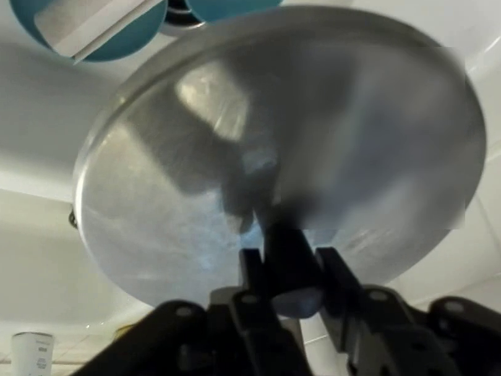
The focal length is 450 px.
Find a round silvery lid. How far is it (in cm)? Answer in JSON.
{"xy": [176, 244], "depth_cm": 18.2}
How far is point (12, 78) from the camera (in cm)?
47.6
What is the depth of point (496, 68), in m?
0.371
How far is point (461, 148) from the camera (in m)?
0.156
